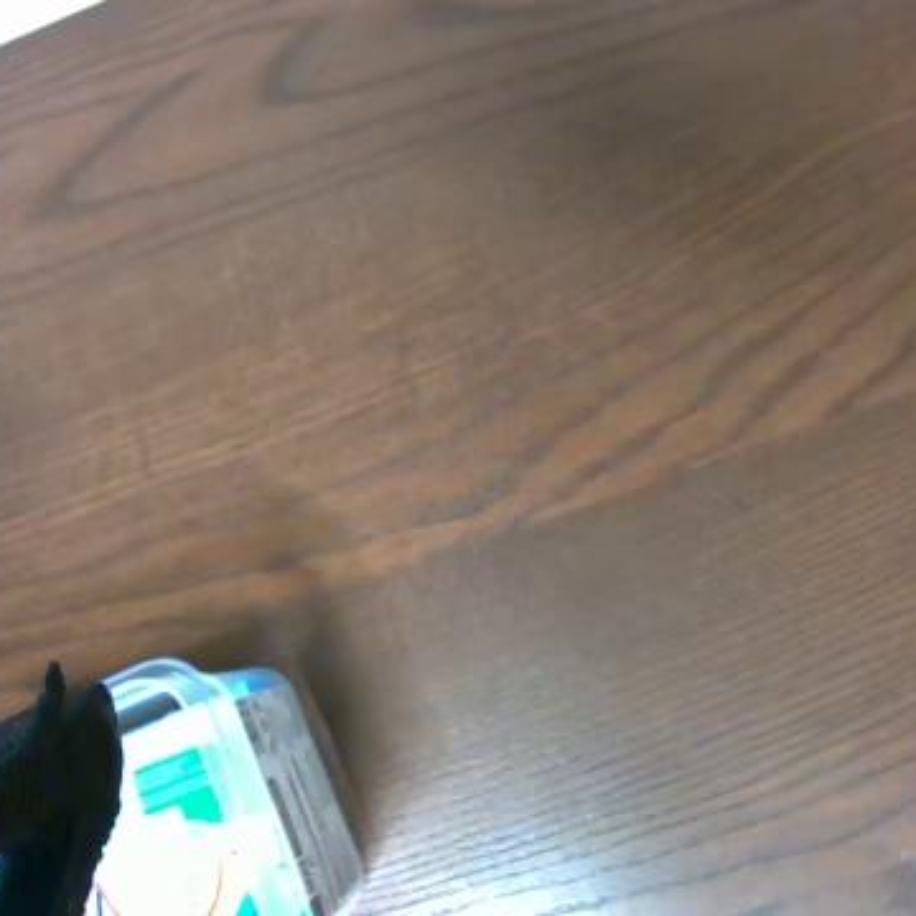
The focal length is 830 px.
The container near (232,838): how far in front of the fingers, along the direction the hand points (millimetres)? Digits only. 147
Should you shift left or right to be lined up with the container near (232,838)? left
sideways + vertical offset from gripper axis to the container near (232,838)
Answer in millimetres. left 111; down 187
